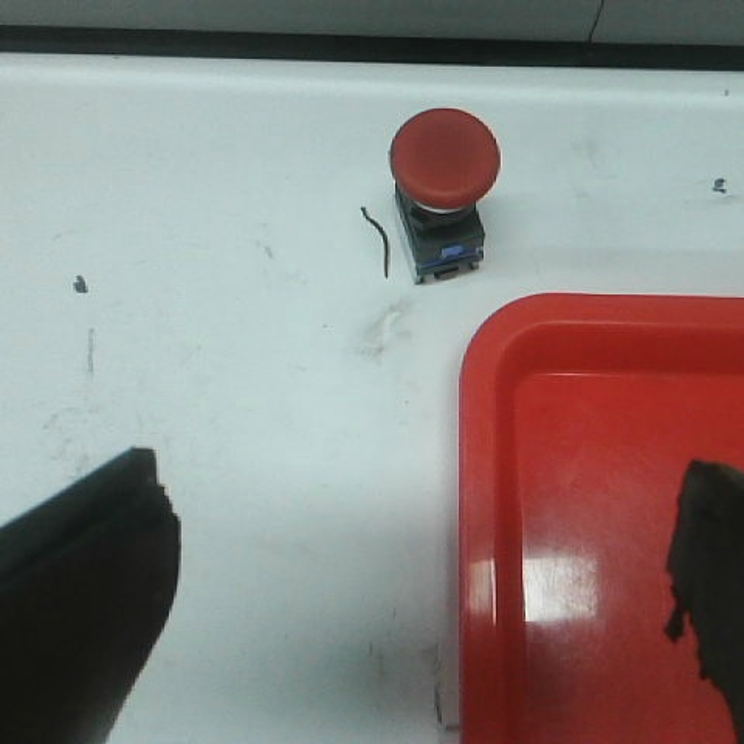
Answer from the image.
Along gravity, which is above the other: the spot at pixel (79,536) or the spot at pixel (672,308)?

The spot at pixel (79,536) is higher.

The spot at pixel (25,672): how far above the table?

It's 22.5 cm up.

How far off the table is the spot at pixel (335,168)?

It's 0.0 cm up.

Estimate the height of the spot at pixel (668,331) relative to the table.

Its height is 2.9 cm.

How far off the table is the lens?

The camera is at 30.2 cm.

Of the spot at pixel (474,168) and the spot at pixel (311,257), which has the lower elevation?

The spot at pixel (311,257) is lower.

